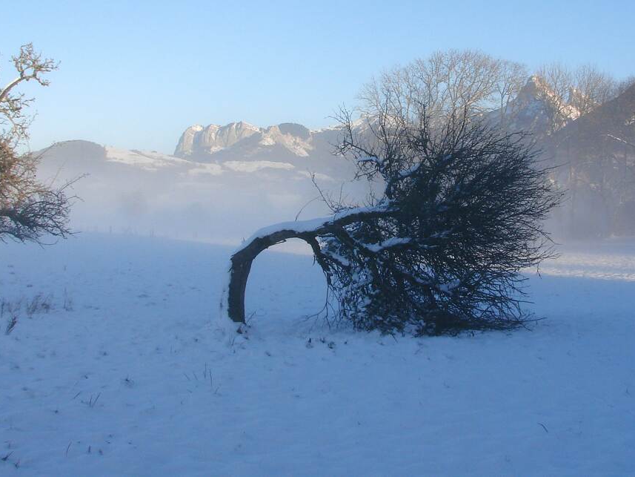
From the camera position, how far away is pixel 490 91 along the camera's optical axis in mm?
37729

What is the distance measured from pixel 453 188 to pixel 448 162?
0.54 m

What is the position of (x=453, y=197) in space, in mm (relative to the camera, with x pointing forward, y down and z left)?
(10620, -818, -2727)

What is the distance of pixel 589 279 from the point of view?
21.3 meters

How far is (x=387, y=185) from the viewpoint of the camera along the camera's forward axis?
11.4 m

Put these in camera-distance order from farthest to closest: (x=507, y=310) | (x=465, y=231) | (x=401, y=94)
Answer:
(x=401, y=94) > (x=507, y=310) > (x=465, y=231)

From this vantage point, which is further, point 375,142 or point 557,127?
point 557,127

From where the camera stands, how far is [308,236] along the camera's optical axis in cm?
1103

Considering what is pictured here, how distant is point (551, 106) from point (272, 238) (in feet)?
118

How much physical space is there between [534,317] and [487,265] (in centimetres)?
340

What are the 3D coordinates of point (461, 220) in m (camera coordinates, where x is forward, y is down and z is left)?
(10.66, -0.36, -2.91)

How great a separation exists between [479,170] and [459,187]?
20.7 inches

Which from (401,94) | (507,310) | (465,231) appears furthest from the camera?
(401,94)

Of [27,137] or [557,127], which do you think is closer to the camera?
[27,137]

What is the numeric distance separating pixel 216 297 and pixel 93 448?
11.1 m

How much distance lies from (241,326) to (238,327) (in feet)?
0.19

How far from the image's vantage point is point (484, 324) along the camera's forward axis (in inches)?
446

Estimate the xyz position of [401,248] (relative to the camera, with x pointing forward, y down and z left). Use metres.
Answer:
(10.98, 0.20, -1.75)

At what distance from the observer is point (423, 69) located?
3748 cm

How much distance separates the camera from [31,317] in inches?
464

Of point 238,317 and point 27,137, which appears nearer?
point 238,317

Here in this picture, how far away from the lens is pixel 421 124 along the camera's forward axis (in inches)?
465

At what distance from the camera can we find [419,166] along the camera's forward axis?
11.0 m
